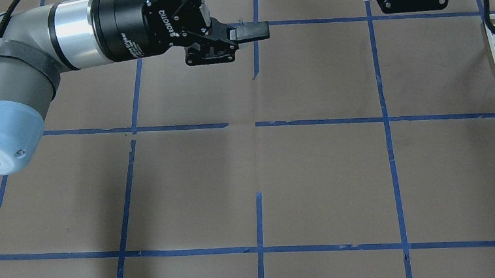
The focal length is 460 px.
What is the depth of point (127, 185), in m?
0.847
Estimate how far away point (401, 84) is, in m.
0.903
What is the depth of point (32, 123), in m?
0.441
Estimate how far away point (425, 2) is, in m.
0.415
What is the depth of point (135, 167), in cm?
86.3
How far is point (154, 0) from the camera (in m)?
0.460
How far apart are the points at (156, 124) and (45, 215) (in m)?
0.260
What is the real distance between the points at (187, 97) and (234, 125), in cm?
11.4
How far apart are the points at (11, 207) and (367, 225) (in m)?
0.645
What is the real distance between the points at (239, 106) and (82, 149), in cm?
31.6
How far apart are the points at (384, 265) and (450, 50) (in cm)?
46.3
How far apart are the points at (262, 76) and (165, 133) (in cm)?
22.7
